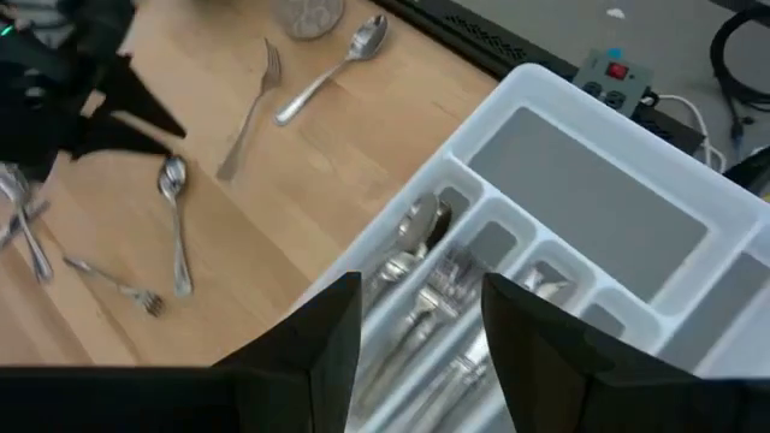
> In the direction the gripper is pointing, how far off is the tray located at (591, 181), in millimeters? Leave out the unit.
278
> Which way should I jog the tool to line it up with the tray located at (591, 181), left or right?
right
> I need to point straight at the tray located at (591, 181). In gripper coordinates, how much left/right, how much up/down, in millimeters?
192 right and 43 down
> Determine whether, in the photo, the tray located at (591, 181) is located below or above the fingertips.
above
